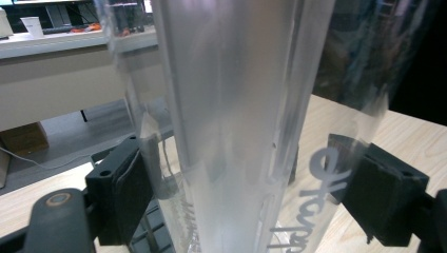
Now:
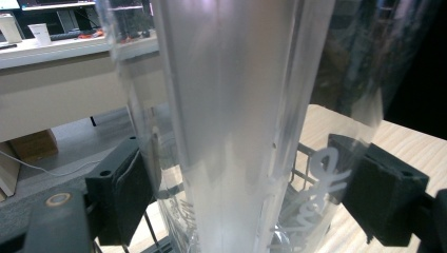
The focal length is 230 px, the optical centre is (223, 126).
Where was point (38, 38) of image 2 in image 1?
[30, 31]
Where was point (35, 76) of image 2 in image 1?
[27, 68]
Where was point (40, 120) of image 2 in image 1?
[32, 112]
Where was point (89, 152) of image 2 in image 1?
[80, 146]
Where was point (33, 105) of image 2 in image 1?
[24, 97]
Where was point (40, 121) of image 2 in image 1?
[30, 114]
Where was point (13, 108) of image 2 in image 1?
[4, 99]
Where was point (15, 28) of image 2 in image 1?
[6, 22]
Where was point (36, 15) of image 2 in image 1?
[27, 9]
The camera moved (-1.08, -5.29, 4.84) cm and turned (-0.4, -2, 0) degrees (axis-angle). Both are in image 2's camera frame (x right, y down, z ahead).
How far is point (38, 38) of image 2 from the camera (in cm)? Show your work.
Match in image 1: (30, 31)
Lens distortion: small
Corrected for the turn = (30, 31) rotated by (0.4, 2, 0) degrees = (43, 32)
Shift in y = 32 − 38 = -6 px, too small to triangulate
Estimated depth ≈ 114.4 cm
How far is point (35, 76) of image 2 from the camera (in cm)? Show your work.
Match in image 1: (27, 68)
Lens distortion: small
Corrected for the turn = (27, 68) rotated by (0.4, 2, 0) degrees = (40, 68)
Shift in y = 68 − 76 = -8 px, too small to triangulate
Estimated depth ≈ 112.8 cm
